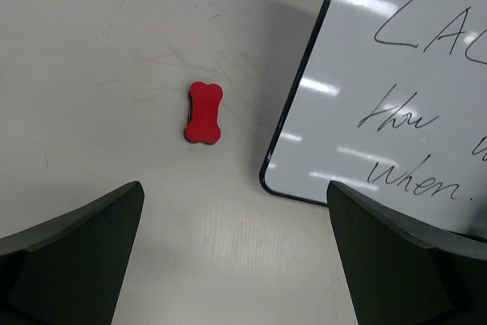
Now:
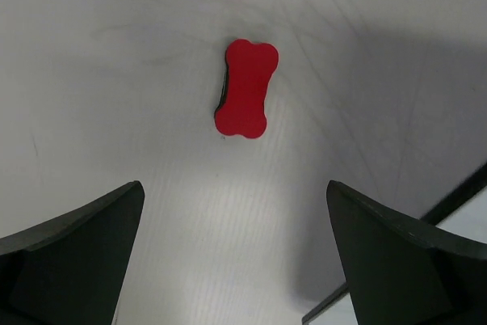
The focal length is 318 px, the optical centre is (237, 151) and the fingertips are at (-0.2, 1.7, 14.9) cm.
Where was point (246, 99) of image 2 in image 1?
[205, 117]
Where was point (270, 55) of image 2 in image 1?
[217, 90]
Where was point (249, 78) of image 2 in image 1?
[206, 103]
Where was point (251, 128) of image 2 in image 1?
[211, 136]
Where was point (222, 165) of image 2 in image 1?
[192, 168]
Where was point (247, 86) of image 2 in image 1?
[204, 109]
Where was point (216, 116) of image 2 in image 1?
[185, 132]
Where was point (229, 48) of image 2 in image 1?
[191, 87]
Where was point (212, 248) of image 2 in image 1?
[190, 239]
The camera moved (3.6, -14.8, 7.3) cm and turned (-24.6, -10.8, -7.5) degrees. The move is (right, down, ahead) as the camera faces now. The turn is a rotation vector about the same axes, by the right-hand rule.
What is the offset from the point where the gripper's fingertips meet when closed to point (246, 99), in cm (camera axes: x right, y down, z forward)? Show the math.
In image 1: (205, 117)
Lens distortion: small
Without the rotation = (205, 117) rotated by (24.6, 10.8, 7.5) degrees = (281, -38)
Disparity in y = -38 - 99 = -137 px
Pixels from centre = -38 - 151 = -189 px
Depth = (focal length · move down - pixels from centre · move ahead) / disparity = (318 · (-14.8) - (-189) · 7.3) / (-137) = (-4706.4 - (-1379.7)) / (-137) = -3326.7 / (-137) = 24.3 cm
Right of the camera = (x - centre x) · depth / focal length = (246 - 237) · 24.3 / 318 = 0.7 cm
Down from the camera = (y - centre y) · depth / focal length = (99 - 151) · 24.3 / 318 = -4.0 cm
Offset = (right, down, depth) - fingertips = (0.7, -4.0, 24.3) - (-0.2, 1.7, 14.9) = (0.9, -5.7, 9.4) cm
Between the fingers? no
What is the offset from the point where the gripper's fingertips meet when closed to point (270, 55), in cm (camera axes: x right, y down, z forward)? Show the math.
In image 1: (217, 90)
Lens distortion: small
Without the rotation = (217, 90) rotated by (24.6, 10.8, 7.5) degrees = (301, -75)
Disparity in y = -75 - 55 = -130 px
Pixels from centre = -75 - 151 = -226 px
Depth = (focal length · move down - pixels from centre · move ahead) / disparity = (318 · (-14.8) - (-226) · 7.3) / (-130) = (-4706.4 - (-1649.8)) / (-130) = -3056.6 / (-130) = 23.5 cm
Right of the camera = (x - centre x) · depth / focal length = (270 - 237) · 23.5 / 318 = 2.4 cm
Down from the camera = (y - centre y) · depth / focal length = (55 - 151) · 23.5 / 318 = -7.1 cm
Offset = (right, down, depth) - fingertips = (2.4, -7.1, 23.5) - (-0.2, 1.7, 14.9) = (2.6, -8.8, 8.6) cm
Between the fingers? no
